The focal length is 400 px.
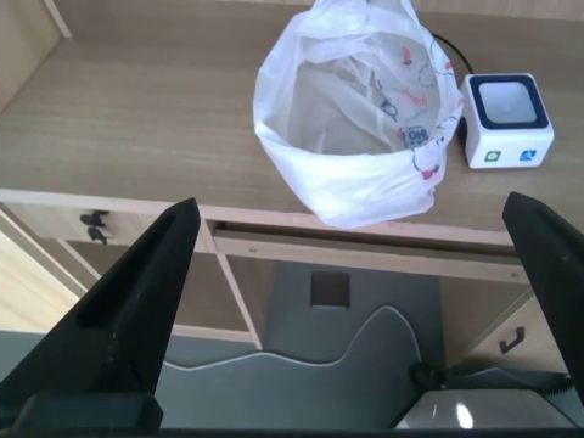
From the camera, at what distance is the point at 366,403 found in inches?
39.44

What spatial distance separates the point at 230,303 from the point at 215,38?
0.62 meters

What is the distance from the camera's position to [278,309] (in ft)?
3.78

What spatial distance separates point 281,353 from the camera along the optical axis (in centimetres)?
108.5

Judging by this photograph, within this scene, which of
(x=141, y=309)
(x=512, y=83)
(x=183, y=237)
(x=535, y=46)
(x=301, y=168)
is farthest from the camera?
(x=535, y=46)

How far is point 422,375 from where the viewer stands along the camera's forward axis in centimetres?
102.4

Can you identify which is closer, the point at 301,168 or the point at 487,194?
the point at 301,168

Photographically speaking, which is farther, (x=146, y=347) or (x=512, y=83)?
(x=512, y=83)

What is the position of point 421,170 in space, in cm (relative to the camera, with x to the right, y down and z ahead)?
(13.8, -5.0, 42.6)

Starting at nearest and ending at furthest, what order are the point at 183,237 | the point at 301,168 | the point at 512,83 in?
the point at 183,237 < the point at 301,168 < the point at 512,83

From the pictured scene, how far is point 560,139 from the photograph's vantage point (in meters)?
0.54

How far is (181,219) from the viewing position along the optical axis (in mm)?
119

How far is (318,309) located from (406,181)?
0.78m

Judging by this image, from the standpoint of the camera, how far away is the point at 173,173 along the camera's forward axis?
52.5cm

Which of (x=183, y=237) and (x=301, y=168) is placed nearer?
(x=183, y=237)

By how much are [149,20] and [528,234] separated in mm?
793

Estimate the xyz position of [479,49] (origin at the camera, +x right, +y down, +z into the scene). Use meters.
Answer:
(0.314, -0.283, 0.664)

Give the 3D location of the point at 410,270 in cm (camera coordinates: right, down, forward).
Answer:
(17.4, 7.7, 58.4)

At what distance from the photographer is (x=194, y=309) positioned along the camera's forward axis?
3.389 ft

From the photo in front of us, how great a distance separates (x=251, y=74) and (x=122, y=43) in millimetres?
241

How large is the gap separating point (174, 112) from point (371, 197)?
33.2 cm

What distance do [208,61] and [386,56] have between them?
28.1cm

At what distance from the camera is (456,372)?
101.9 centimetres
